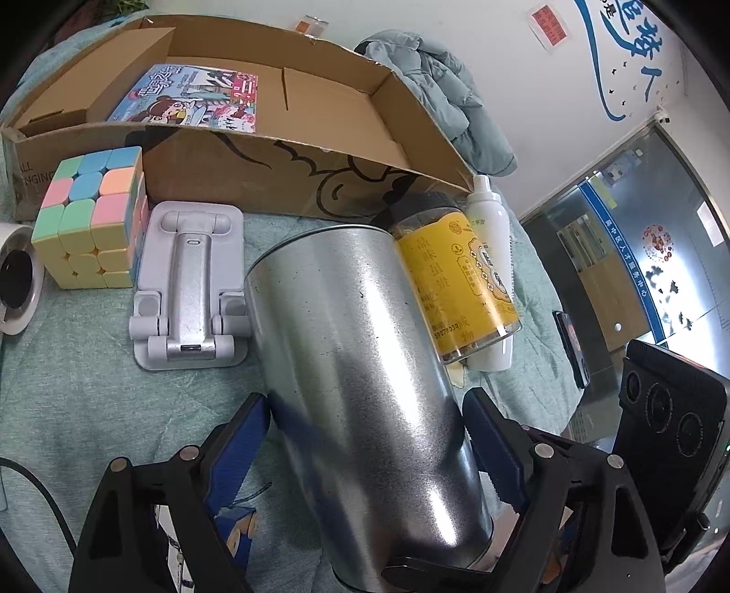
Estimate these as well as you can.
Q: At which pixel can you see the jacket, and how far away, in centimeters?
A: (438, 91), 45.4 cm
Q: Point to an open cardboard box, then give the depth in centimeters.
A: (256, 183), 16.1 cm
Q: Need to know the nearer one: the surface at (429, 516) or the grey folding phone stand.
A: The surface at (429, 516)
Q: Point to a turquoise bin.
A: Can't see any turquoise bin
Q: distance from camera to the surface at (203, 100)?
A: 15.5 cm
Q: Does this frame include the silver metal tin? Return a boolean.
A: True
